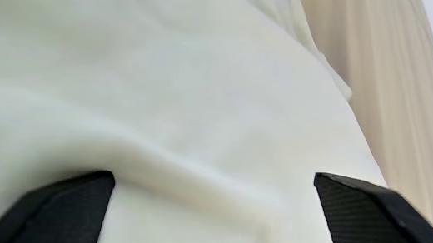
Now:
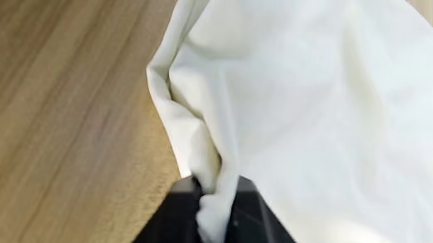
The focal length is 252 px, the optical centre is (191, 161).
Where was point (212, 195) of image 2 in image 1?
moved
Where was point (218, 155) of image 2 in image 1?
moved
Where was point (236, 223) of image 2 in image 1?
on the gripper
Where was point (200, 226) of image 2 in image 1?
moved
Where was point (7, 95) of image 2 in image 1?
out of view
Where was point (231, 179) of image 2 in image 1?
moved
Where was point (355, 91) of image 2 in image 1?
[152, 194]
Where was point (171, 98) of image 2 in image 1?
moved
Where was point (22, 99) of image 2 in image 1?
out of view
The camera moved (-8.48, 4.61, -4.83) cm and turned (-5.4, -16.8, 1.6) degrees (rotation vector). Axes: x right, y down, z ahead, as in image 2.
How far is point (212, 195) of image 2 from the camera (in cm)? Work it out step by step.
Same point in image 1: it moved, so can't triangulate
Depth by eye ≈ 7.8 cm
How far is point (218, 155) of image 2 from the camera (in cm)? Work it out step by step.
Same point in image 1: it moved, so can't triangulate
Depth by eye ≈ 10.0 cm
